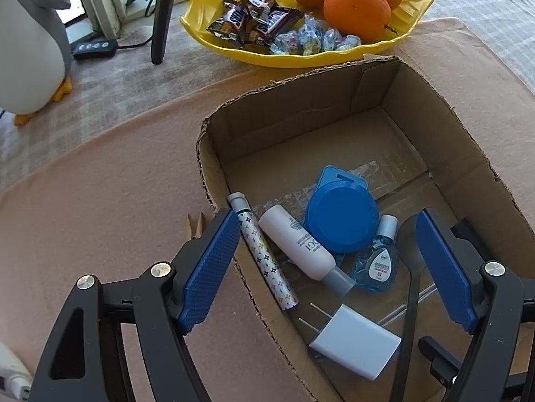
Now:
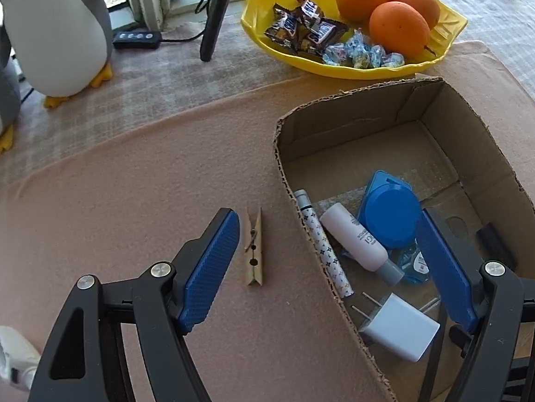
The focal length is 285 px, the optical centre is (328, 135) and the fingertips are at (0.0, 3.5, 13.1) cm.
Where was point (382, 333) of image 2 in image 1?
[331, 349]
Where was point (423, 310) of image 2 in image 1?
[382, 322]
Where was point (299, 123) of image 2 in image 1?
[231, 120]
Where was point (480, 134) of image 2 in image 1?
[445, 117]
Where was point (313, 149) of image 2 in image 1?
[257, 147]
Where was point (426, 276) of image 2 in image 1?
[386, 284]
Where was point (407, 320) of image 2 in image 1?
[361, 334]
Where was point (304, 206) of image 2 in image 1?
[239, 210]
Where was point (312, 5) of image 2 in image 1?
out of view
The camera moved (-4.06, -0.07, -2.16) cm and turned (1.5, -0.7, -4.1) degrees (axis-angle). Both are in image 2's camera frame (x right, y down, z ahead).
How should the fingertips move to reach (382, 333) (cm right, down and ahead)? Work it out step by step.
In image 1: (331, 349)
Lens distortion: too large to triangulate
Depth by eye: about 15.0 cm
Right of the camera: about 3.5 cm
Down from the camera: about 12.8 cm
Offset = (right, down, depth) - fingertips = (3.5, 12.8, 15.0) - (0.0, 3.5, 13.1) = (3.5, 9.3, 1.9) cm
Would closing now pinch that exact spot? no
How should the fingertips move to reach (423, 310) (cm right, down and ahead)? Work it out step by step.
In image 1: (382, 322)
Lens distortion: too large to triangulate
Depth by eye: about 18.2 cm
Right of the camera: about 7.3 cm
Down from the camera: about 13.5 cm
Offset = (right, down, depth) - fingertips = (7.3, 13.5, 18.2) - (0.0, 3.5, 13.1) = (7.3, 10.0, 5.1) cm
Would closing now pinch that exact spot? no
